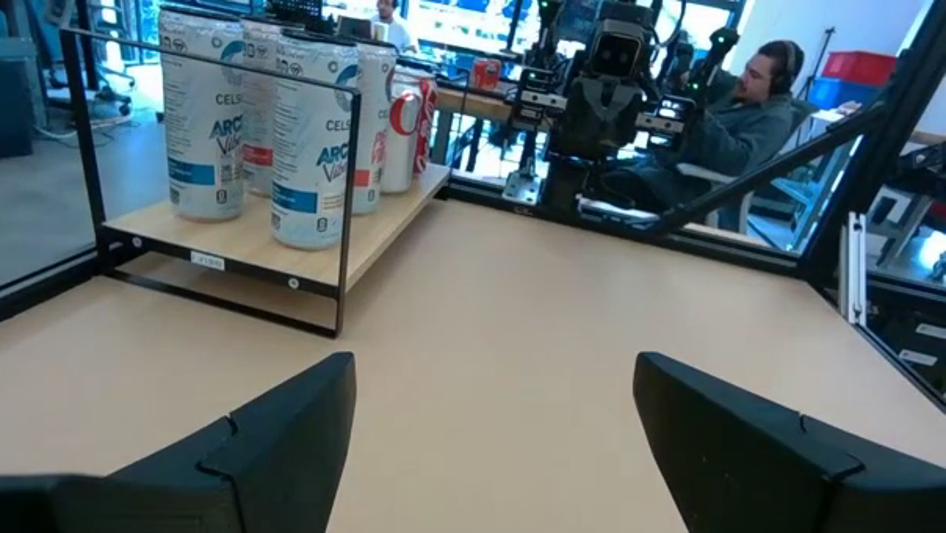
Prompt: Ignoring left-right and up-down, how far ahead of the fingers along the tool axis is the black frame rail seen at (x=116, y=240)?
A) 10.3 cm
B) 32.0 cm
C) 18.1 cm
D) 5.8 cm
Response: B) 32.0 cm

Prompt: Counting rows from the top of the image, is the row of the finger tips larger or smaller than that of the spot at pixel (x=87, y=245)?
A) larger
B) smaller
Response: A) larger

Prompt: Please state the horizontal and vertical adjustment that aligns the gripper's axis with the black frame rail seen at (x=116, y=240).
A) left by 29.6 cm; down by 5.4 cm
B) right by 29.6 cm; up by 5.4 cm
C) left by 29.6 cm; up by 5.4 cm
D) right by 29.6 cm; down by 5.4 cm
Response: A) left by 29.6 cm; down by 5.4 cm

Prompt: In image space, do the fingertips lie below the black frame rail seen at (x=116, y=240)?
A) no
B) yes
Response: B) yes

